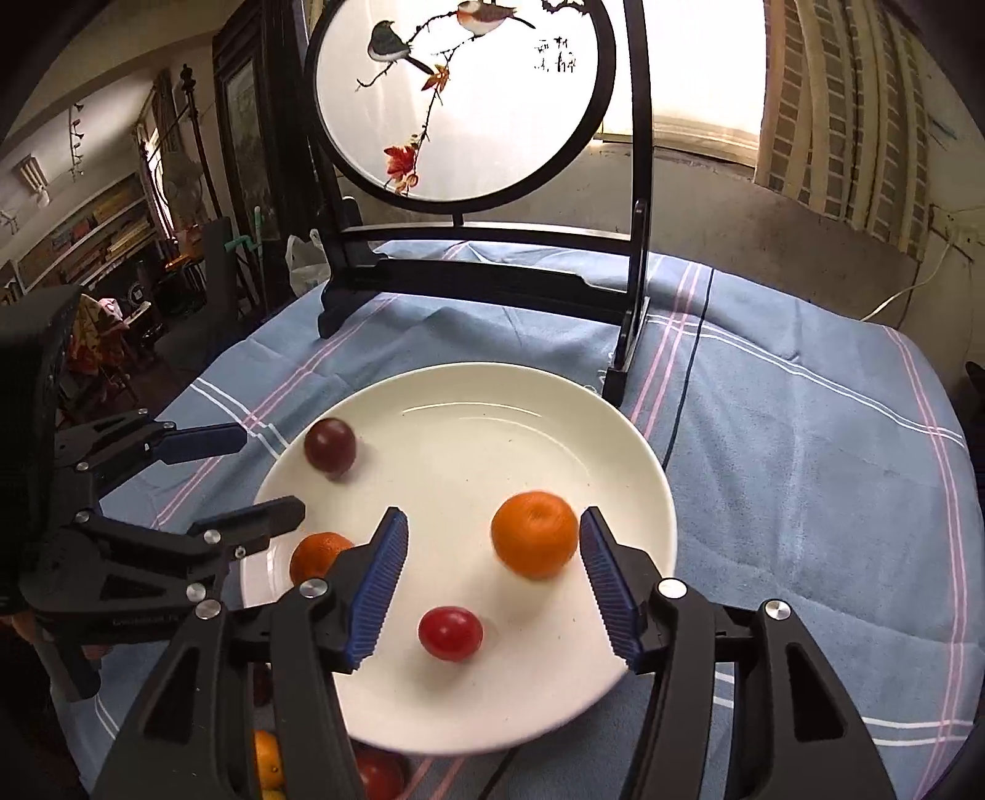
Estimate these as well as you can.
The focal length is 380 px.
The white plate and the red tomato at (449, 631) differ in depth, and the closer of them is the red tomato.
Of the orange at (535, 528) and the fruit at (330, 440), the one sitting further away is the fruit.
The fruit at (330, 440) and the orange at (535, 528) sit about 0.15 metres from each other.
